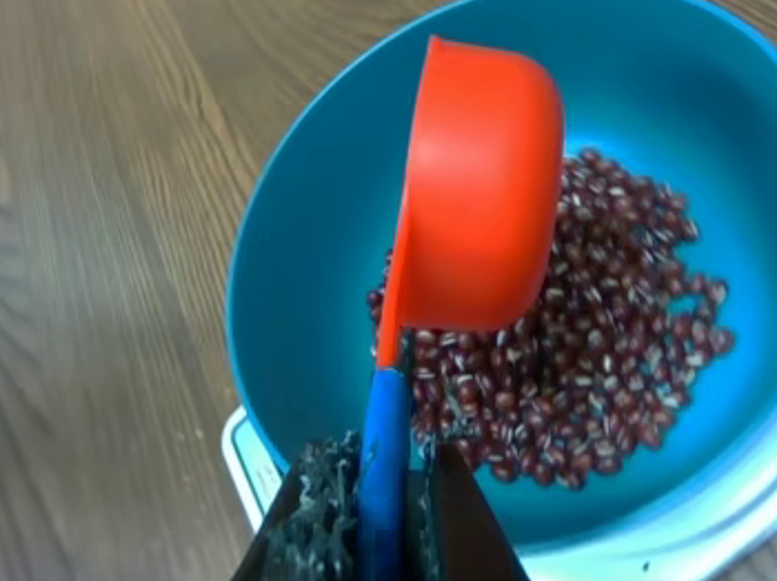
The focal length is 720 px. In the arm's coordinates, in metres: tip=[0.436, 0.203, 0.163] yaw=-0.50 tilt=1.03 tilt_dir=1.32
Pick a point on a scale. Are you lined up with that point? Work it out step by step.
Scale: pixel (636, 575)
Where the gripper would land if lowered vertically: (403, 480)
Error right in the picture ≈ 0.011 m
Error up in the picture ≈ 0.000 m
Picture right, in the arm's axes = (cos(yaw), sin(yaw)) = (cos(-0.50), sin(-0.50)) = (0.878, -0.479)
Picture up, in the arm's axes = (-sin(yaw), cos(yaw)) = (0.479, 0.878)
Move = error right * picture right + error up * picture up = 0.011 * (0.878, -0.479) + 0.000 * (0.479, 0.878) = (0.010, -0.005) m
Goal = tip + move = (0.436, 0.203) + (0.010, -0.005) = (0.446, 0.198) m
Distance to move = sqrt(0.010^2 + (-0.005)^2) = 0.011 m
Lined up (within 0.02 m)? 0.011 < 0.02, so yes
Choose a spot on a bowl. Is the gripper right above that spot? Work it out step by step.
Bowl: pixel (689, 100)
Where the gripper would land if lowered vertically: (403, 480)
Error right in the picture ≈ 0.054 m
Error up in the picture ≈ 0.129 m
Picture right, in the arm's axes = (cos(yaw), sin(yaw)) = (cos(-0.50), sin(-0.50)) = (0.878, -0.479)
Picture up, in the arm's axes = (-sin(yaw), cos(yaw)) = (0.479, 0.878)
Move = error right * picture right + error up * picture up = 0.054 * (0.878, -0.479) + 0.129 * (0.479, 0.878) = (0.109, 0.087) m
Goal = tip + move = (0.436, 0.203) + (0.109, 0.087) = (0.545, 0.290) m
Distance to move = sqrt(0.109^2 + 0.087^2) = 0.139 m
Lined up (within 0.02 m)? 0.139 >= 0.02, so no
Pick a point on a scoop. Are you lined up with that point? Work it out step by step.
Scoop: pixel (487, 127)
Where the gripper would land if lowered vertically: (403, 480)
Error right in the picture ≈ 0.011 m
Error up in the picture ≈ 0.065 m
Picture right, in the arm's axes = (cos(yaw), sin(yaw)) = (cos(-0.50), sin(-0.50)) = (0.878, -0.479)
Picture up, in the arm's axes = (-sin(yaw), cos(yaw)) = (0.479, 0.878)
Move = error right * picture right + error up * picture up = 0.011 * (0.878, -0.479) + 0.065 * (0.479, 0.878) = (0.041, 0.052) m
Goal = tip + move = (0.436, 0.203) + (0.041, 0.052) = (0.477, 0.255) m
Distance to move = sqrt(0.041^2 + 0.052^2) = 0.066 m
Lined up (within 0.02 m)? 0.066 >= 0.02, so no
